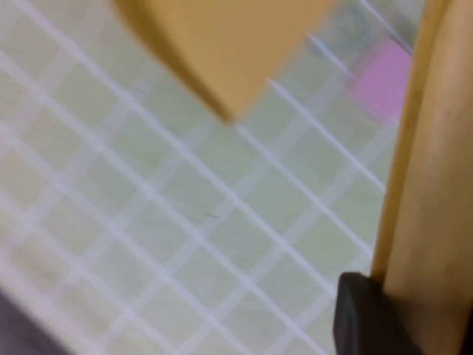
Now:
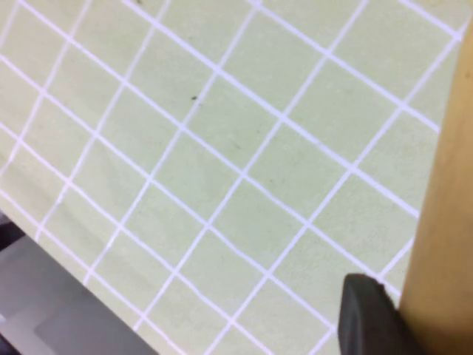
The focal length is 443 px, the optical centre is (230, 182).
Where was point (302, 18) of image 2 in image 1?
[307, 175]
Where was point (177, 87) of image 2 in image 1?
[200, 206]
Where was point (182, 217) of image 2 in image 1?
[186, 309]
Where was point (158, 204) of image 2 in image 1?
[167, 296]
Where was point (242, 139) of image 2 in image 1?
[248, 253]
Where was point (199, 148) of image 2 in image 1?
[211, 255]
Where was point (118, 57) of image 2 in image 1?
[151, 173]
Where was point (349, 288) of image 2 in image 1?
on the gripper
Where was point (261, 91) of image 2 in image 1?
[269, 220]
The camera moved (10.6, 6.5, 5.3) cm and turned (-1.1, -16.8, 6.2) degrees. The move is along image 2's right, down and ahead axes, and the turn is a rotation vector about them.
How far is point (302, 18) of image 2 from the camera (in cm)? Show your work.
Match in image 1: (307, 175)
Lens distortion: small
With the camera's turn undone = (307, 175) rotated by (1.1, 16.8, -6.2) degrees = (450, 149)
Disparity in x = 450 - 302 = 148 px
Pixels from centre = 450 - 230 = 220 px
Depth = (focal length · move right - pixels from centre · move ahead) / disparity = (443 · 10.6 - 220 · 5.3) / 148 = (4695.8 - 1166) / 148 = 3529.8 / 148 = 23.9 cm
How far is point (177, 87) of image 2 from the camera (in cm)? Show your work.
Match in image 1: (200, 206)
Lens distortion: small
With the camera's turn undone = (200, 206) rotated by (1.1, 16.8, -6.2) degrees = (334, 194)
Disparity in x = 334 - 177 = 157 px
Pixels from centre = 334 - 230 = 104 px
Depth = (focal length · move right - pixels from centre · move ahead) / disparity = (443 · 10.6 - 104 · 5.3) / 157 = (4695.8 - 551.2) / 157 = 4144.6 / 157 = 26.4 cm
